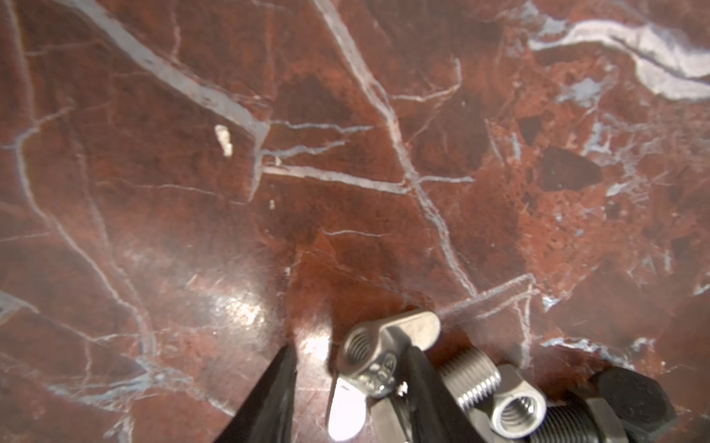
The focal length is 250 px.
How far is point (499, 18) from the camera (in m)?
0.079
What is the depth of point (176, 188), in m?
0.079
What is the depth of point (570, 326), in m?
0.109
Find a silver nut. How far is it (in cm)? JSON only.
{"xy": [516, 407], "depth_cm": 10.4}
